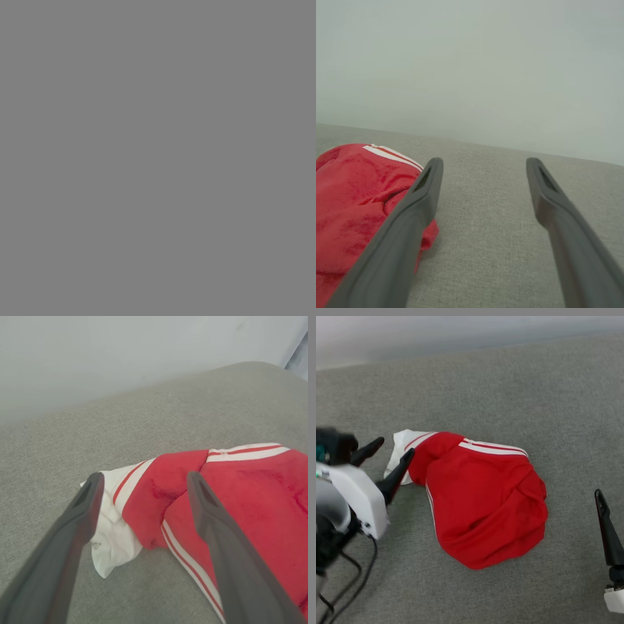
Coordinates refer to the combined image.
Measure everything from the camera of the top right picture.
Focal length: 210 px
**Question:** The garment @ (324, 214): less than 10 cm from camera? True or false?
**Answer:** false

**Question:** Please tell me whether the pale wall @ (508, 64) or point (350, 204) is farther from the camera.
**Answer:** pale wall @ (508, 64)

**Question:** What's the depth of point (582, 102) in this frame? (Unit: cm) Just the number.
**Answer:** 55.3

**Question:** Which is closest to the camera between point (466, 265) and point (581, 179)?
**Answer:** point (466, 265)

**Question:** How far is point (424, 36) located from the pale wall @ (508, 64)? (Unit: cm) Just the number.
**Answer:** 23.5

